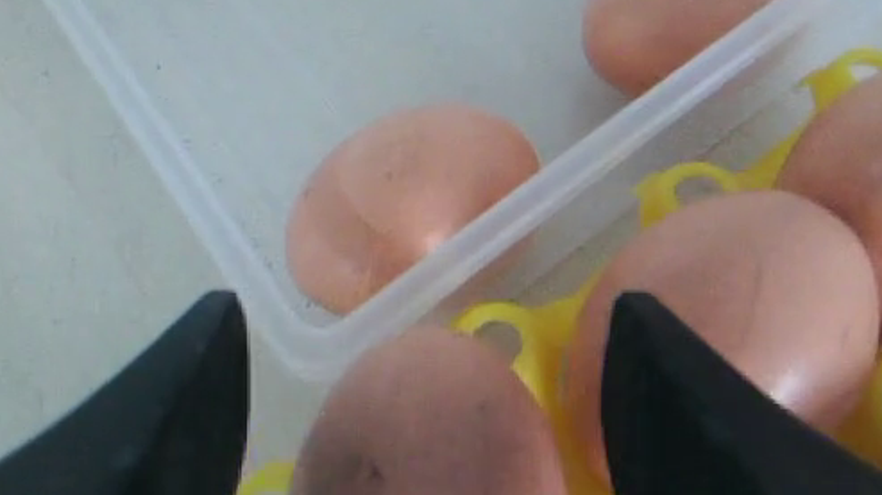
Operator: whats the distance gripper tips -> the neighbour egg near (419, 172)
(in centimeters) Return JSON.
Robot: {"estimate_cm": 6}
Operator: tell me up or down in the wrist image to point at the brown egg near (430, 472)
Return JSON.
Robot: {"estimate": "down"}
